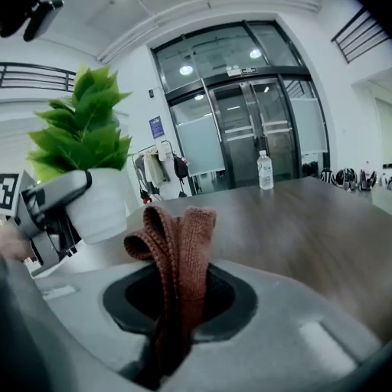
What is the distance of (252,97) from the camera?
6.047ft

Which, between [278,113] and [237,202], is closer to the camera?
[237,202]

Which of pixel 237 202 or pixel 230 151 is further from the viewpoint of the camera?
pixel 230 151

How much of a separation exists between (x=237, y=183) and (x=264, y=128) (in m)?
1.31

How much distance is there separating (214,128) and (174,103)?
44.71 inches

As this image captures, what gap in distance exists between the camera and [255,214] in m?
0.39

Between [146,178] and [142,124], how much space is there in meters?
1.31

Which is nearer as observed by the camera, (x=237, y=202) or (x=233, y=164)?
(x=237, y=202)

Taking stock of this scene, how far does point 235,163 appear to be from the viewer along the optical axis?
2.44 metres

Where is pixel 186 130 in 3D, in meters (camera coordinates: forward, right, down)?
(2.430, -0.195, -1.492)

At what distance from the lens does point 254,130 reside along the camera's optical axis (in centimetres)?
209.2

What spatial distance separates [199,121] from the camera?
230.5cm

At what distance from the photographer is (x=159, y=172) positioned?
2.19 m

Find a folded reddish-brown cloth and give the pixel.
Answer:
(178, 246)

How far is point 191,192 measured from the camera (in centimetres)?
284.0

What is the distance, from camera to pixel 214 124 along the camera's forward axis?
88.36 inches

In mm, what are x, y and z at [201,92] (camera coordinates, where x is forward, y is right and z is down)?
(2039, 158, -2228)

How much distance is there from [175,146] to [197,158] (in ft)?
1.82

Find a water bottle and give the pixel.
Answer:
(264,170)
